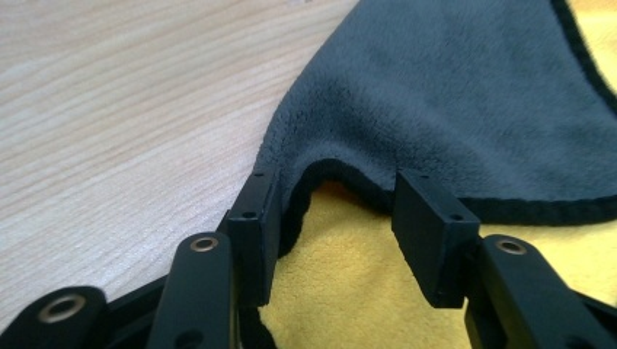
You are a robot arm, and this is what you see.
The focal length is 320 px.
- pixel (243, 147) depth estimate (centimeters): 13.1
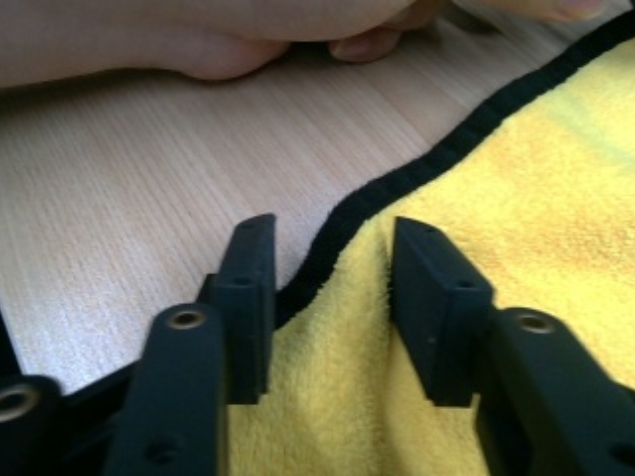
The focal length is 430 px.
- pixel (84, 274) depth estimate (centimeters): 11.3
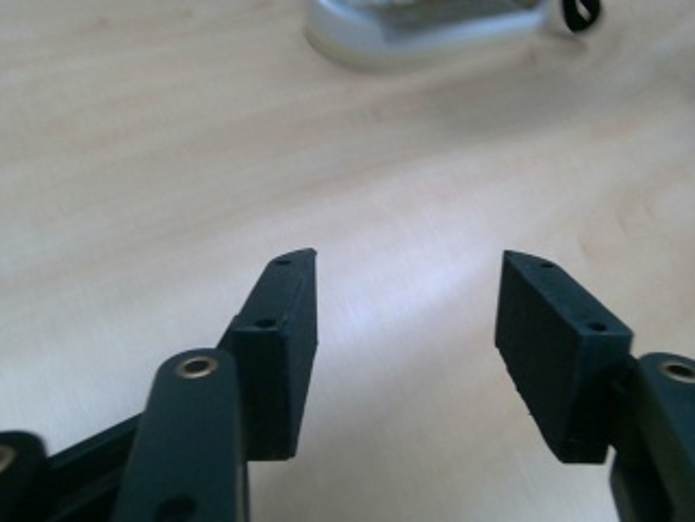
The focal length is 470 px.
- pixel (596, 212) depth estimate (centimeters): 20.9
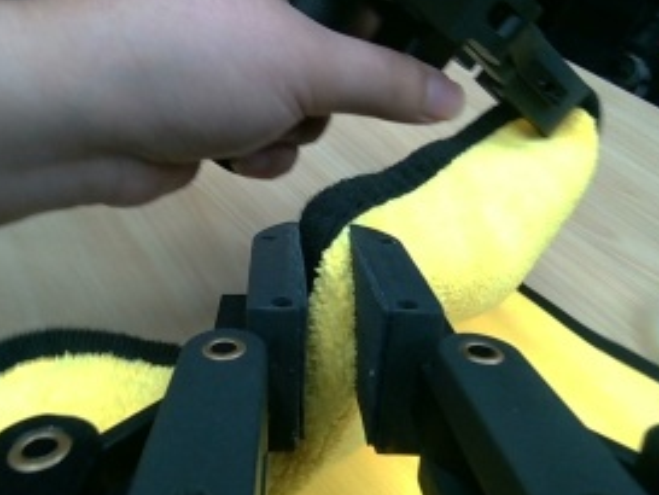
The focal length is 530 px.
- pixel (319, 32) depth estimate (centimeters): 15.0
